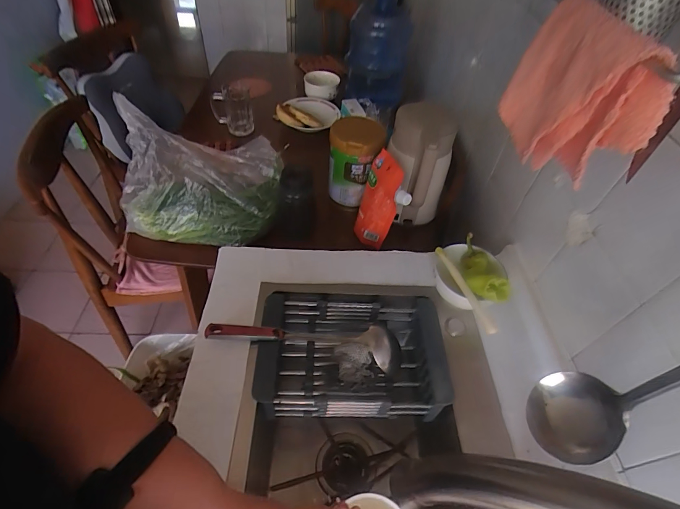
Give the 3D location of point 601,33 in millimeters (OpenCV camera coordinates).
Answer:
(251, -213, 345)

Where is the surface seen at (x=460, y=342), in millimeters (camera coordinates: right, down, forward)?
(217, 159, 649)

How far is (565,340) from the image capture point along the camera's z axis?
1.941 ft

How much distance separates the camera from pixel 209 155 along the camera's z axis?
2.760ft

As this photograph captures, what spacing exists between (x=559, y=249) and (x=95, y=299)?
130.2 cm

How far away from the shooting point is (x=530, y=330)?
2.190 feet

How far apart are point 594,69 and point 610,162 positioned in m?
0.226

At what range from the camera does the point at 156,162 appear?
2.411 ft

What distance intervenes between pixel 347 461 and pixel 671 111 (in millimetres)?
750

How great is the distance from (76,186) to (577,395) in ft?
4.567

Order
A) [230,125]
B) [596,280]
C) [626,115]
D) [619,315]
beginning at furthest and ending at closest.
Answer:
[230,125] > [596,280] > [619,315] > [626,115]

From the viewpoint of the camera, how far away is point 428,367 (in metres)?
0.646

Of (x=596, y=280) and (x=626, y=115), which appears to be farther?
(x=596, y=280)

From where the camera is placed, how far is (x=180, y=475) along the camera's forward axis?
0.966 feet

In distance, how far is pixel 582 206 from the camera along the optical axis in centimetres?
57.6

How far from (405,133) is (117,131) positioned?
124.8 cm

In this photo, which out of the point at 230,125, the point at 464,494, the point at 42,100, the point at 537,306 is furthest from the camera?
the point at 42,100

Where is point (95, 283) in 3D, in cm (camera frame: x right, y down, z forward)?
(-77.8, 9.3, 114.4)

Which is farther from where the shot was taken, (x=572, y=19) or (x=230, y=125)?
(x=230, y=125)

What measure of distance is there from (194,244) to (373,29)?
947mm

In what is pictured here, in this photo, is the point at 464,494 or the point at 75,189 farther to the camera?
the point at 75,189

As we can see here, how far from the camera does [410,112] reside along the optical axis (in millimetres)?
795

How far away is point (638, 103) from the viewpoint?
320mm
